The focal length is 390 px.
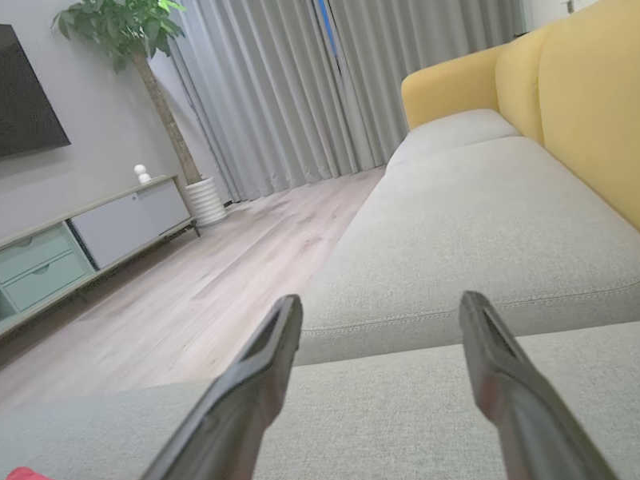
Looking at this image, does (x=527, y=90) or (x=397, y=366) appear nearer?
(x=397, y=366)

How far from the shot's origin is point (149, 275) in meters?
2.54

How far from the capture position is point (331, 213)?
2.57m

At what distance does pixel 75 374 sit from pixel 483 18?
133.68 inches

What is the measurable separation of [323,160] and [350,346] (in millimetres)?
3357

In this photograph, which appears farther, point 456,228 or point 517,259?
point 456,228

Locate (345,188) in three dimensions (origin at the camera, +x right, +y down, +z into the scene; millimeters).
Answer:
(204, -396, 3111)

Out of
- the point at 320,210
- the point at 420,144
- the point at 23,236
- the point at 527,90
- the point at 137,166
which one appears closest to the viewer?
the point at 527,90

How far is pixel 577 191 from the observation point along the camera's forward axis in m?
0.68

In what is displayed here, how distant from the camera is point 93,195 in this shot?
281.8 cm

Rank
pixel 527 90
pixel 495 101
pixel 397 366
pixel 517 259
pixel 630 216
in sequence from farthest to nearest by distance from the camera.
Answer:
1. pixel 495 101
2. pixel 527 90
3. pixel 630 216
4. pixel 517 259
5. pixel 397 366

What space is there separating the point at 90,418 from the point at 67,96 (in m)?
2.95

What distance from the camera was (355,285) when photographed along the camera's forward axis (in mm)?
612

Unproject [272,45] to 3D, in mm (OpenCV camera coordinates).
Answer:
(-384, -1646, 3553)

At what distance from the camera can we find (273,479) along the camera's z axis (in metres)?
0.28

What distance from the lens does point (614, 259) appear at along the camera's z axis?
1.486ft

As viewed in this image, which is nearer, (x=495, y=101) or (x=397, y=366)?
(x=397, y=366)

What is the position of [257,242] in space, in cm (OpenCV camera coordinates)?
(-36.9, 1.8, 246.2)

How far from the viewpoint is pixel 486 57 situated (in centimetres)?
233.0

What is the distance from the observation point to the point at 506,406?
7.1 centimetres

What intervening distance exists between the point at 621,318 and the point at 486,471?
0.32 meters

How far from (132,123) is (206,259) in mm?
1483

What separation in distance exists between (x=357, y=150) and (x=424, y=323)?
10.760ft
